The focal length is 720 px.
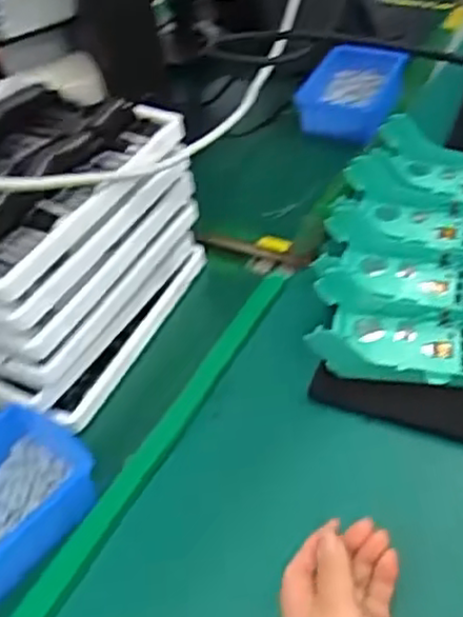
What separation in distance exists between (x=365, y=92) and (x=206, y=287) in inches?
14.10

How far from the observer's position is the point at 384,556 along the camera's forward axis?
44.8 centimetres

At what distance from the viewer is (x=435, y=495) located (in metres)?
0.577

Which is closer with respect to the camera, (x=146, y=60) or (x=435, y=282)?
(x=435, y=282)

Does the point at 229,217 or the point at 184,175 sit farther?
the point at 229,217

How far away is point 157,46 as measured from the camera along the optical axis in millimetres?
1031

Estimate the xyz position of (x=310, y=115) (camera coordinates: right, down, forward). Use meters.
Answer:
(0.091, -0.222, 0.815)

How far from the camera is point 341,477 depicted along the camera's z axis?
593 millimetres

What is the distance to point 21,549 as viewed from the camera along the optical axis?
1.635 feet

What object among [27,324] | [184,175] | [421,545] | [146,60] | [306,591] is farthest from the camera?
[146,60]

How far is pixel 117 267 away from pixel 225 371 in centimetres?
13.0

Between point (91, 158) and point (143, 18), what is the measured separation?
0.500 metres

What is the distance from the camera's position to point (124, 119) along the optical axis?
0.609 metres

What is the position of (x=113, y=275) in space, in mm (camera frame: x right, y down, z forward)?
(-95, -27, 591)

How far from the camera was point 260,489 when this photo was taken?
0.594m

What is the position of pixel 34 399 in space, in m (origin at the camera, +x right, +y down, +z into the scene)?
(-0.152, 0.070, 0.571)

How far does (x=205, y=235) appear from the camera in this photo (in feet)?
2.489

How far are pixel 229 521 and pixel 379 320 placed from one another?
0.728 ft

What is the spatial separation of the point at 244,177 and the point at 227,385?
10.32 inches

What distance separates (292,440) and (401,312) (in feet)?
0.512

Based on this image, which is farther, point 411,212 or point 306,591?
point 411,212

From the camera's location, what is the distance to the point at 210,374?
2.068 feet

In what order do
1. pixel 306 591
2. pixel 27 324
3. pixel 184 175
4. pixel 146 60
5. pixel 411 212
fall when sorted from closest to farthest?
pixel 306 591
pixel 27 324
pixel 184 175
pixel 411 212
pixel 146 60
